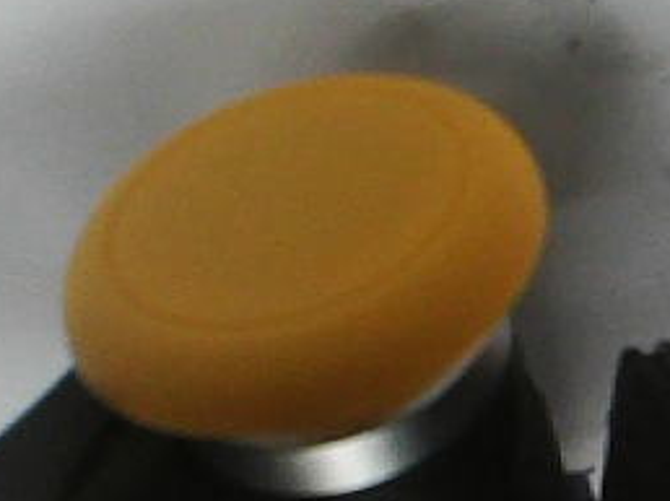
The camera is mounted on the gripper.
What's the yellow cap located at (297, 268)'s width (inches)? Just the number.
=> 1.5
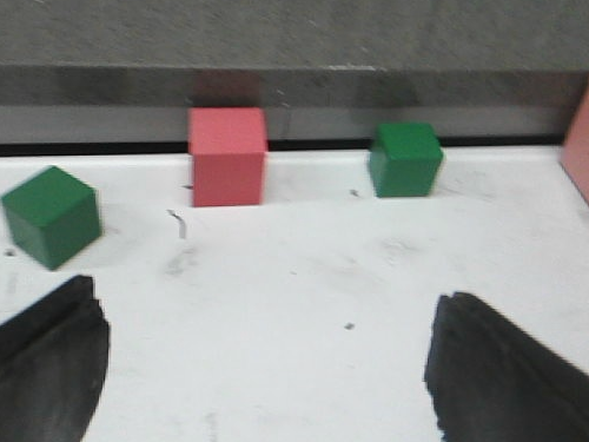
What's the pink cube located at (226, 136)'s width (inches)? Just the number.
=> 2.2
